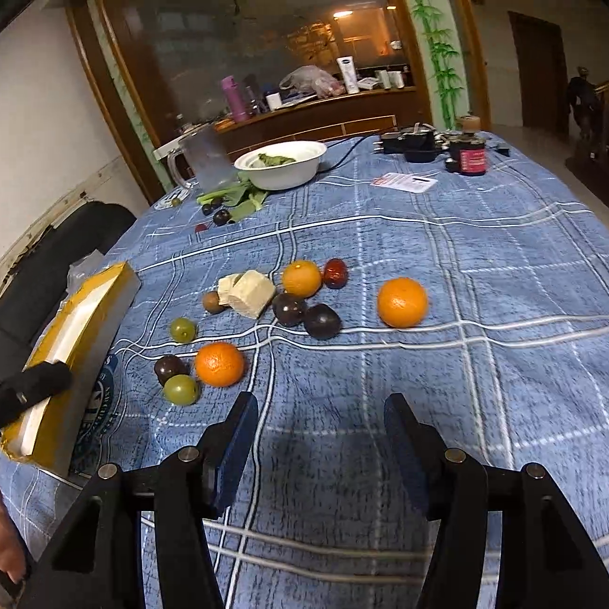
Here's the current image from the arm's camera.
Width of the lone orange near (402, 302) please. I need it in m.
I'd say 0.035 m.
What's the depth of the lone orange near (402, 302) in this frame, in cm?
The depth is 18.3 cm.
